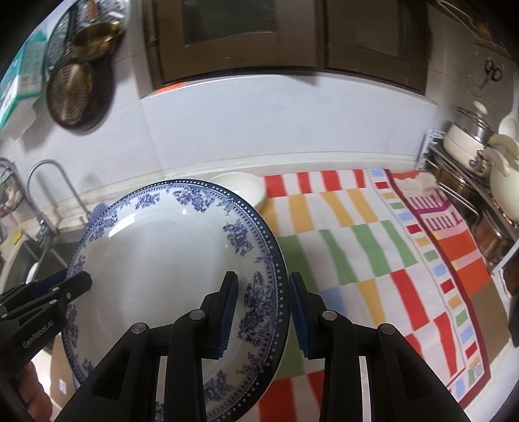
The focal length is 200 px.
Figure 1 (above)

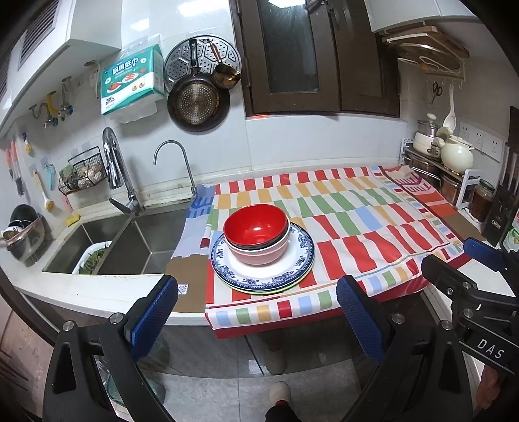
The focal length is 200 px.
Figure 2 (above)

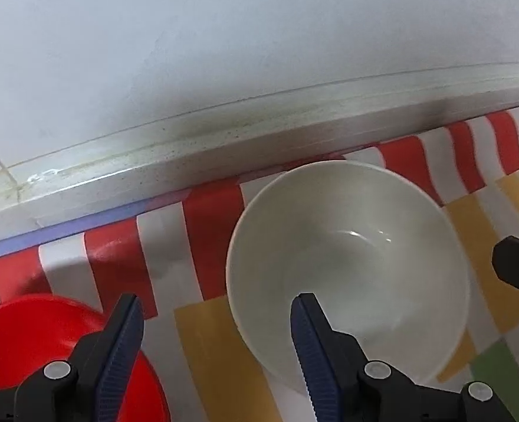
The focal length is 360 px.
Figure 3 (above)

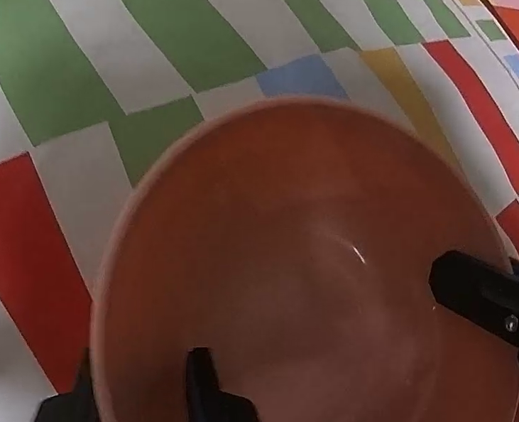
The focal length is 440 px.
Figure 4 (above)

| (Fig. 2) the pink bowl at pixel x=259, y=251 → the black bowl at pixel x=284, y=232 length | 6 centimeters |
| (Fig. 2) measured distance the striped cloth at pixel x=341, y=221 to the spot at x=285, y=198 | 20 centimeters |
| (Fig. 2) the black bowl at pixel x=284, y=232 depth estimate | 35 centimeters |
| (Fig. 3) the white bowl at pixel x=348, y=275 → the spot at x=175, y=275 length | 10 centimeters |
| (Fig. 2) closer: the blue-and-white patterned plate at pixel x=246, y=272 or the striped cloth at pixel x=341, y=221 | the blue-and-white patterned plate |
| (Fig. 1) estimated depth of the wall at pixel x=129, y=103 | 30 centimeters |
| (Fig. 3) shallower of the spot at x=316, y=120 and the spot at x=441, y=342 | the spot at x=441, y=342 |
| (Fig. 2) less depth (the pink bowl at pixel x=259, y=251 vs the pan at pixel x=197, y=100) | the pink bowl |
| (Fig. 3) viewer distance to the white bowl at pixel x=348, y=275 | 21 centimeters |
